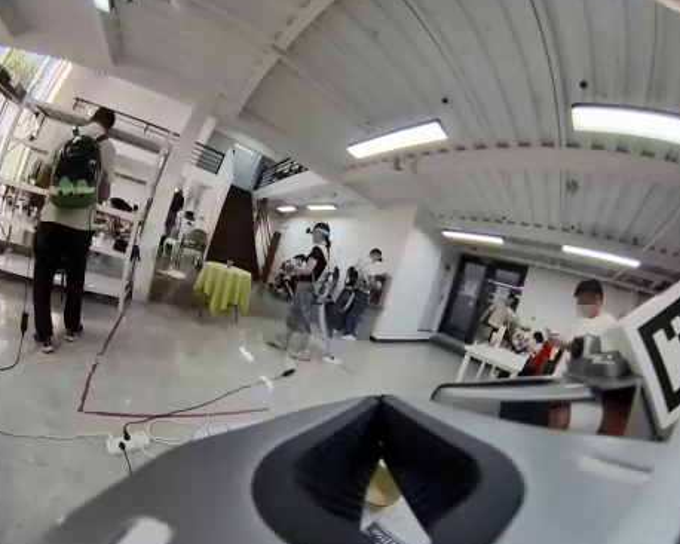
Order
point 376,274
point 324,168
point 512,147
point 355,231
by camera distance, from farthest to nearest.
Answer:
1. point 355,231
2. point 376,274
3. point 324,168
4. point 512,147

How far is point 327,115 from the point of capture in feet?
8.127

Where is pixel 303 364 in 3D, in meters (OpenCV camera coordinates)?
(-0.414, 1.004, 2.329)

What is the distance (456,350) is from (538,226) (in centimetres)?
328.2

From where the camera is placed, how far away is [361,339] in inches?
158.31

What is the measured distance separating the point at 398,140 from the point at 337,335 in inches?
117.99

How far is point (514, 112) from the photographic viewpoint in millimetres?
1348

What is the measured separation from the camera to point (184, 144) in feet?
8.163

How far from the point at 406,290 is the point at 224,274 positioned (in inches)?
123.75

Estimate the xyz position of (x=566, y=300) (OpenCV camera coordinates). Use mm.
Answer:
(4765, 533, 3315)

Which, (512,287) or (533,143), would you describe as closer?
(533,143)

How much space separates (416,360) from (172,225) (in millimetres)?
6495

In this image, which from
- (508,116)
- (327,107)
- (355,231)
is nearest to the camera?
(508,116)

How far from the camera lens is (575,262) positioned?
3064 millimetres

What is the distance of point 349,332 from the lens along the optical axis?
12.105ft

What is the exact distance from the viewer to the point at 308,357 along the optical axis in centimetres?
254.9

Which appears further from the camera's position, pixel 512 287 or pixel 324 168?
pixel 512 287

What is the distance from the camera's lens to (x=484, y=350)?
210.8 cm

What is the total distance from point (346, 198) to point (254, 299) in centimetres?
290.2

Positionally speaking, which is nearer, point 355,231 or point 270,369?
point 270,369

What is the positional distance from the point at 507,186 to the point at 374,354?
3.073 meters

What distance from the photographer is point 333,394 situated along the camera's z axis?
6.175 ft

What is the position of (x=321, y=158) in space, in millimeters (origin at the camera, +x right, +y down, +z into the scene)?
(-339, -1893, 3584)
